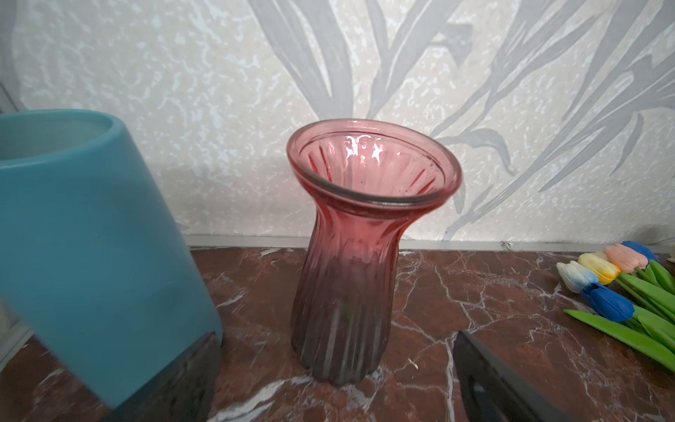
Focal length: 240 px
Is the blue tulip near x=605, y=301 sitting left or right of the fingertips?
right
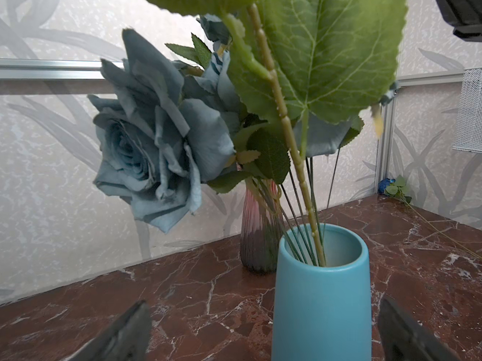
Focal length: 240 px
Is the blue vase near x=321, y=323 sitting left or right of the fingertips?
right
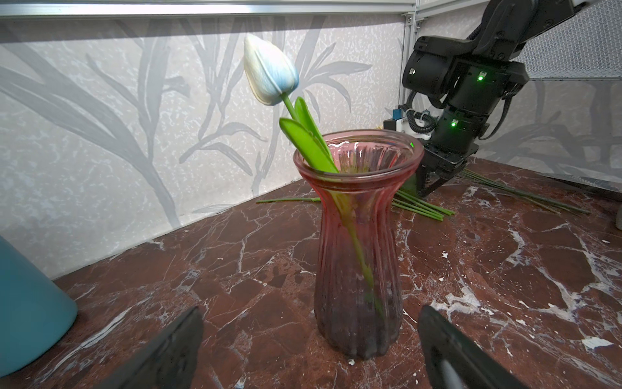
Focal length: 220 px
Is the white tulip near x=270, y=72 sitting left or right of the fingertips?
left
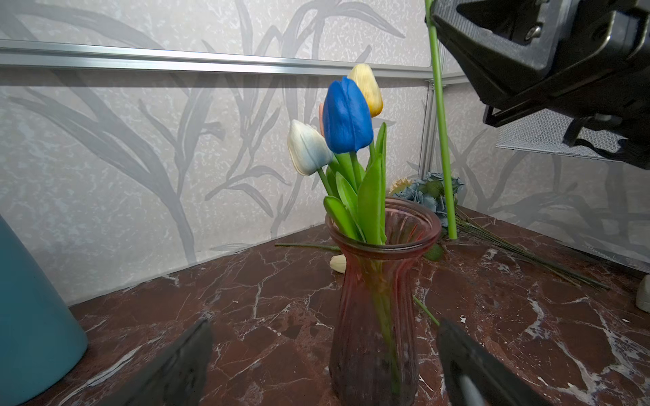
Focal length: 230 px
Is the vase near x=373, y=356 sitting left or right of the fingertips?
right
